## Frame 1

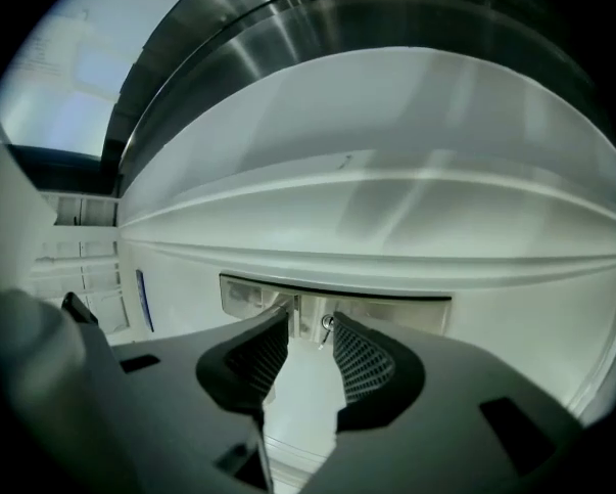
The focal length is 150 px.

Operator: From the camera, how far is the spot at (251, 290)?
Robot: Roughly 21.1 centimeters
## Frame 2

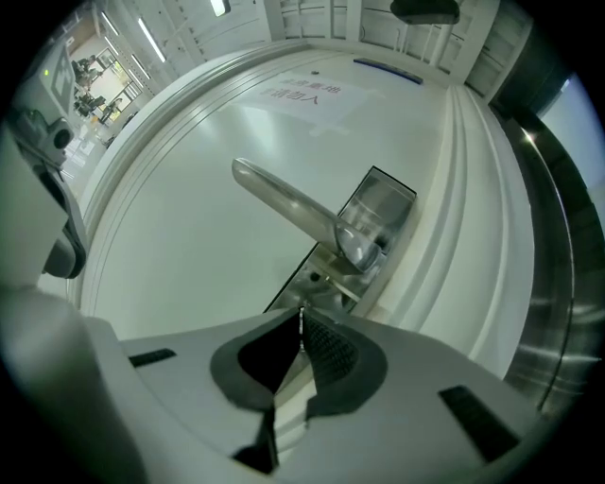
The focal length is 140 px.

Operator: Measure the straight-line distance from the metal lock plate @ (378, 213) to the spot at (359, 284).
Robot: Roughly 8.0 centimeters
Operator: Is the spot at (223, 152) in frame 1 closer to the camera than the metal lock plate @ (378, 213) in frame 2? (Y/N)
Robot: N
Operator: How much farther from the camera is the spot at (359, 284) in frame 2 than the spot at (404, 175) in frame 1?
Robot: 3.0 centimeters
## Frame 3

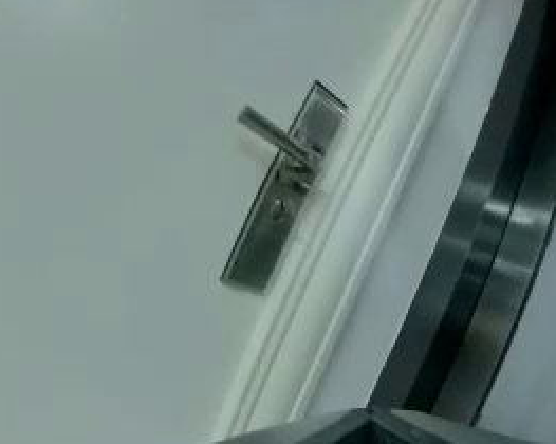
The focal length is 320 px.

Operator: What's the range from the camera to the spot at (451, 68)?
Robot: Roughly 52.5 centimeters
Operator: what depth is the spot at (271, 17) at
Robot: Roughly 43.8 centimeters
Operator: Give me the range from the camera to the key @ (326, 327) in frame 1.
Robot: Roughly 17.1 centimeters
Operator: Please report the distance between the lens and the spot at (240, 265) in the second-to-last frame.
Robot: Roughly 15.3 centimeters
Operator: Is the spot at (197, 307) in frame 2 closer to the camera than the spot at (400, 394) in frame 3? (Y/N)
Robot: Y
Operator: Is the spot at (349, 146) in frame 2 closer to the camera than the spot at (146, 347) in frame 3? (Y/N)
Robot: Y
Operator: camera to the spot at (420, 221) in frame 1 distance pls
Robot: Roughly 10.0 centimeters
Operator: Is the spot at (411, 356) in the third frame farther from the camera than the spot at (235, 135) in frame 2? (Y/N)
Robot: Y
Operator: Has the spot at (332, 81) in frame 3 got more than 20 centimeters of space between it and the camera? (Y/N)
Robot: Y
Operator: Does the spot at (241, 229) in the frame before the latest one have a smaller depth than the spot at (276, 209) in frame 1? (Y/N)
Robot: N
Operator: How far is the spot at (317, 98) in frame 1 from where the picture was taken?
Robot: Roughly 13.4 centimeters
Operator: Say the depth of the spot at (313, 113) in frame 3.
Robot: Roughly 47.9 centimeters
